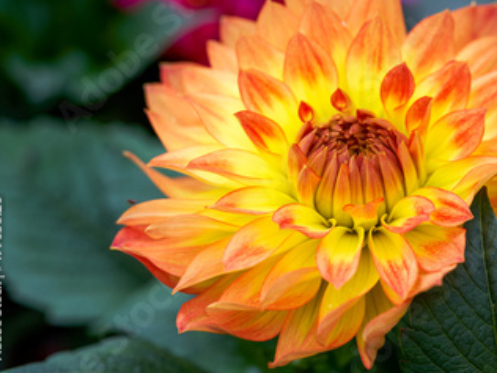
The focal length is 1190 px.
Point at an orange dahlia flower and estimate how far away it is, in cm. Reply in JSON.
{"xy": [343, 162], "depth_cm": 26.1}
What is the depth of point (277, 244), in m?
0.252
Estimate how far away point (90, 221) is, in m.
0.409
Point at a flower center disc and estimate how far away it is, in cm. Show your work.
Location: (354, 164)
Edge pixels: (337, 115), (378, 216)
Apparent span = √((378 - 337)² + (216 - 115)²) = 109 px
True span ≈ 2.4 cm
Depth = focal length · true span / apparent span = 1190 · 2.4 / 109 = 26.2 cm
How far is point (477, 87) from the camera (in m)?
0.266
